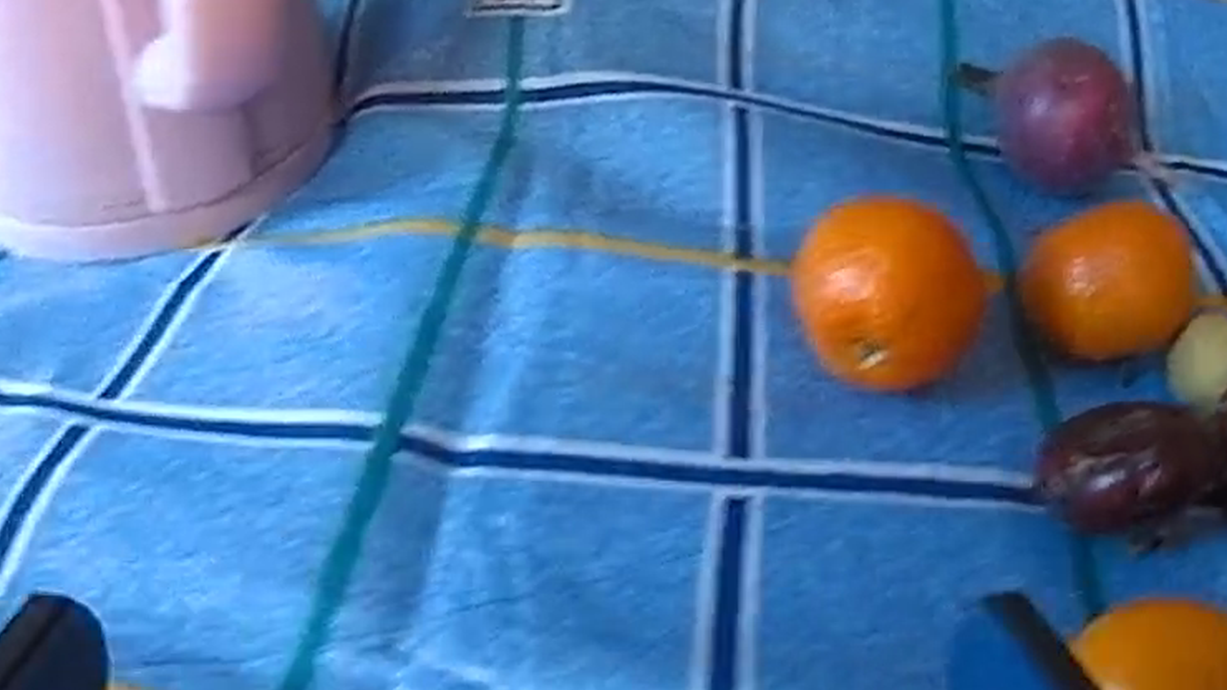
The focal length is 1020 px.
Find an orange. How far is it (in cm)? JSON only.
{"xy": [887, 284], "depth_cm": 21.3}
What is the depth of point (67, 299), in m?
0.28
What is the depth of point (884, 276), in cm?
21.4
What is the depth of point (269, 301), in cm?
27.0
